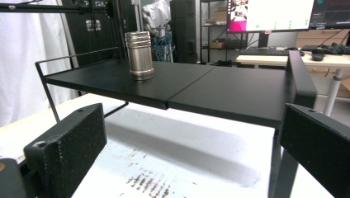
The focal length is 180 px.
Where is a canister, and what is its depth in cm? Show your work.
Location: (138, 55)
Endpoints: (136, 31), (142, 79)
Size in the image = √((142 - 136)² + (79 - 31)²) = 48 px
Actual size ≈ 7.8 cm
Depth = focal length × actual size / size in the image = 180 × 7.8 / 48 = 29.2 cm
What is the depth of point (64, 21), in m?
1.696
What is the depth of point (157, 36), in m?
2.521
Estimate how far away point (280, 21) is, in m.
1.363
